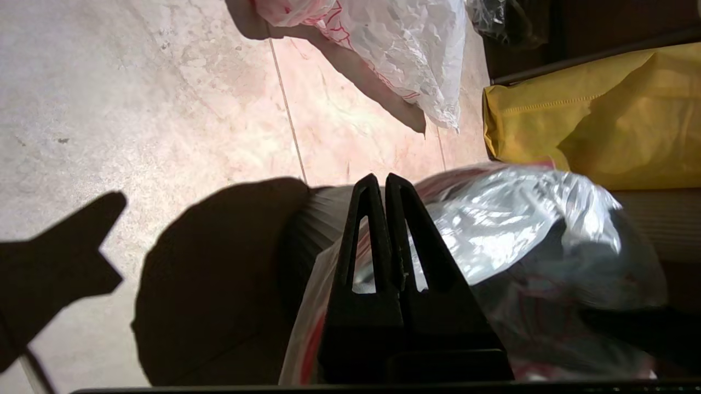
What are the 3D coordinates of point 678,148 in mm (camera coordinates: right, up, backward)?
(483, 80, -511)

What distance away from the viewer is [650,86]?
53.1 centimetres

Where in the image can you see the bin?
[306,230]

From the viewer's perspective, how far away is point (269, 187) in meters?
0.42

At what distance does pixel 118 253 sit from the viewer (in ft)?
1.06

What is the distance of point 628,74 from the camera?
0.55 meters

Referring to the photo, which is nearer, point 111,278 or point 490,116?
point 111,278

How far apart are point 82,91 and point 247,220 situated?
19.1 centimetres

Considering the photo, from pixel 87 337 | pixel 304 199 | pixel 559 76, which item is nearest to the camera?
pixel 87 337

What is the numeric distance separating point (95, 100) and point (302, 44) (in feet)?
0.77

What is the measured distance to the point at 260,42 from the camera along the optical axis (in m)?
0.40

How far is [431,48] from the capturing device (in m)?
0.40

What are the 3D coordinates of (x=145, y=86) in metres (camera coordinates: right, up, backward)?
(-0.188, 0.108, -0.327)

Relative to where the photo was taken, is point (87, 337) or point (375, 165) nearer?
point (87, 337)

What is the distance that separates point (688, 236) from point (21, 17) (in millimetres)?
818

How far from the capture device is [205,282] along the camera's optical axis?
14.80 inches

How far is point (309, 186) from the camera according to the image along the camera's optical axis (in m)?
0.46

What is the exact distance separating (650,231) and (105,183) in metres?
0.74
